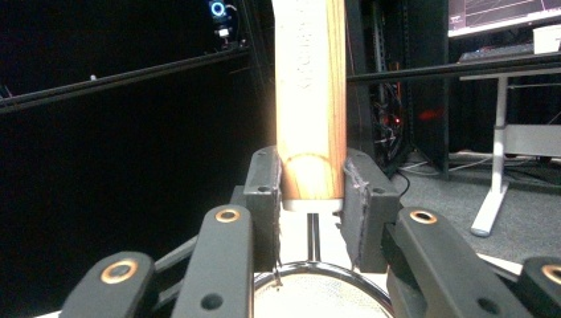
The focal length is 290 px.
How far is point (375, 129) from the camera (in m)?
1.71
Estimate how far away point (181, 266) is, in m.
0.07
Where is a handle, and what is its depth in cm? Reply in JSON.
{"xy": [308, 100], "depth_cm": 9.6}
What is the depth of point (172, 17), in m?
1.22
